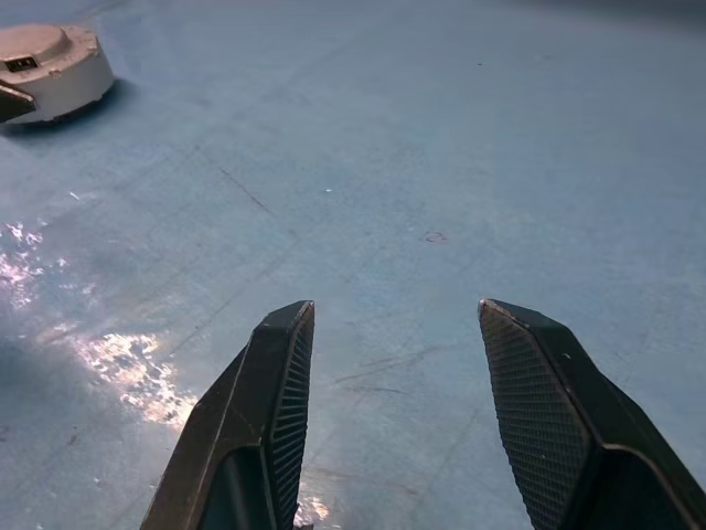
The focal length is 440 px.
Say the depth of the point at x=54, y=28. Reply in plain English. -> About 292 millimeters.
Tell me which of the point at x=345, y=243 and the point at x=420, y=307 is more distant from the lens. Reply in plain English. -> It's the point at x=345, y=243.
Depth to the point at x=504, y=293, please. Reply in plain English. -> Somewhere near 180 millimeters.
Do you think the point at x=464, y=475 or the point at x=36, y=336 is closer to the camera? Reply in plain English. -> The point at x=464, y=475 sits closer.
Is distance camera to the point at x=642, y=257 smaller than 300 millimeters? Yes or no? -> yes
